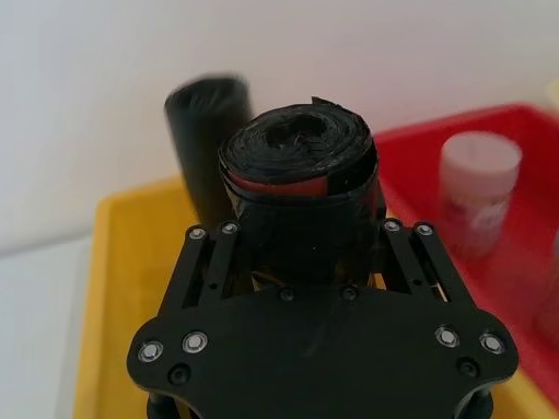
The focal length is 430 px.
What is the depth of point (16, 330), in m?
0.321
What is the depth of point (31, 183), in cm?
35.1
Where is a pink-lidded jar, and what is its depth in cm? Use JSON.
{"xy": [480, 161], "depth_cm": 30.5}
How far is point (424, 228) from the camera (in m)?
0.151
